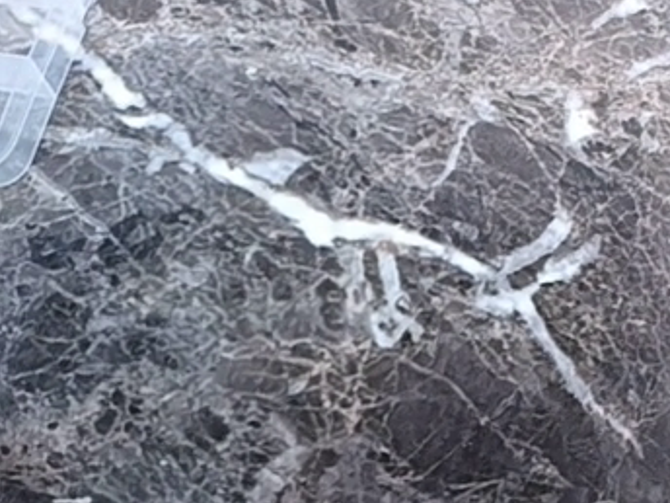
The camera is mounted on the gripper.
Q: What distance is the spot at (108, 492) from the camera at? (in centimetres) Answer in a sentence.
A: Measured from the camera, the spot at (108, 492) is 12.7 centimetres away.
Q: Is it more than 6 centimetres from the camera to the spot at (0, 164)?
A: yes
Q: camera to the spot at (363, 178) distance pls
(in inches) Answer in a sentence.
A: Along the camera's viewing axis, the spot at (363, 178) is 5.8 inches out.
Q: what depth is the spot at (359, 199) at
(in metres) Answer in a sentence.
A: From the viewpoint of this photo, the spot at (359, 199) is 0.147 metres away.
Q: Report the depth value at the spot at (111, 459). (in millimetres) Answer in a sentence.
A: In camera coordinates, the spot at (111, 459) has a depth of 128 millimetres.
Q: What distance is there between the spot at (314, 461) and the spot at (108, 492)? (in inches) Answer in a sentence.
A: The Euclidean distance from the spot at (314, 461) to the spot at (108, 492) measures 1.7 inches.
